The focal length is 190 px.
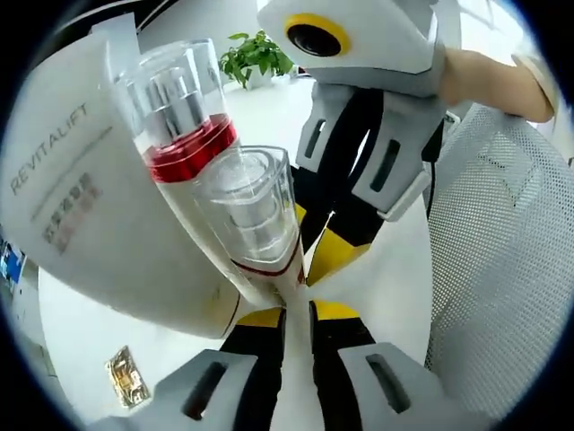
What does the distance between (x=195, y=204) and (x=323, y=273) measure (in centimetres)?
7.6

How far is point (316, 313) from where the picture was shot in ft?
0.269

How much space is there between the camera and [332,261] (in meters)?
0.098

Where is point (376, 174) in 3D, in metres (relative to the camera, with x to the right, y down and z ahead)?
(0.039, -0.019, 0.081)

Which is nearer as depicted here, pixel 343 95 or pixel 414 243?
pixel 343 95

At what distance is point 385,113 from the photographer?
7.3cm

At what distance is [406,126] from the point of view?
0.217ft

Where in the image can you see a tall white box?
(81, 206)

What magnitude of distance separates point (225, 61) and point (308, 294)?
1021 millimetres

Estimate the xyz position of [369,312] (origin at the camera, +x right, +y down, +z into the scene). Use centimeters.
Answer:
(6.1, 7.6, 12.6)

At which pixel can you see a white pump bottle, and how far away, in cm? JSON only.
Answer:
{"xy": [184, 157], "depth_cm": 5.8}

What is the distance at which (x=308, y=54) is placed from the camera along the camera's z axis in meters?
0.064

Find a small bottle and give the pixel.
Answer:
(251, 220)

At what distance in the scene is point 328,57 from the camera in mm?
60

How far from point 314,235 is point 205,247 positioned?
74 mm

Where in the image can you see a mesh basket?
(502, 269)

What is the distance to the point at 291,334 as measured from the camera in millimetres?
123

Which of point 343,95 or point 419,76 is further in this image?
point 343,95

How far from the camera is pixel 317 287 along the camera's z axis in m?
0.146

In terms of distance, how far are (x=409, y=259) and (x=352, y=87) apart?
15.1 centimetres

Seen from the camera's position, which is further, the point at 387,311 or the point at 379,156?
the point at 387,311
